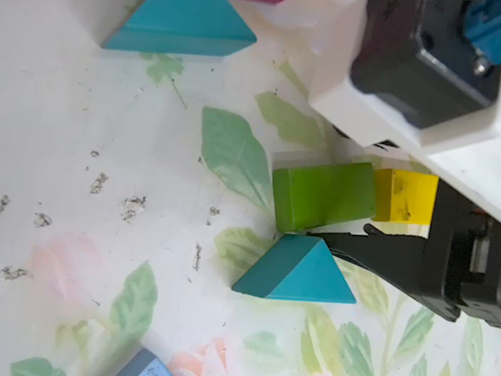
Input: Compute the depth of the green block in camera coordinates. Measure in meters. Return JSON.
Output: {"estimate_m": 0.232}
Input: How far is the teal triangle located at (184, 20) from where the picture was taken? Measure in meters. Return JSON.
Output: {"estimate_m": 0.169}
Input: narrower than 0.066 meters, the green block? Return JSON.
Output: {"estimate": true}
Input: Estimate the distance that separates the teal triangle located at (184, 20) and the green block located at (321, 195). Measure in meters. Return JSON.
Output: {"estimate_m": 0.103}
